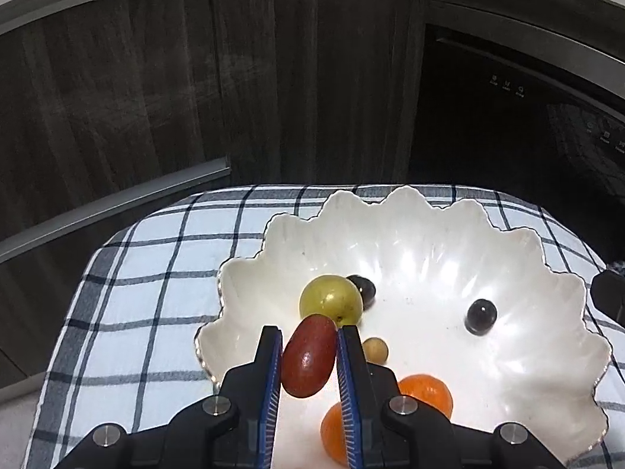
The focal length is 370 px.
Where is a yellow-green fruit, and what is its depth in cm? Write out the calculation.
Location: (330, 299)
Edge pixels: (302, 292), (363, 307)
Apparent size = √((363 - 302)² + (307 - 292)²) = 63 px
True size ≈ 4.6 cm
Distance from the camera = focal length × true size / apparent size = 370 × 4.6 / 63 = 27.0 cm
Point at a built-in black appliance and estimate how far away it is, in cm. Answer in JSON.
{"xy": [579, 137], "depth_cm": 42.1}
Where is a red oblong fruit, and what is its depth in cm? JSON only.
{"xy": [309, 363], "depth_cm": 10.7}
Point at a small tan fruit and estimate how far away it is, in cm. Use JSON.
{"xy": [375, 349], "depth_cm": 25.0}
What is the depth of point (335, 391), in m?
0.25
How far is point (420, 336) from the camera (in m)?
0.28
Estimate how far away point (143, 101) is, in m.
0.47
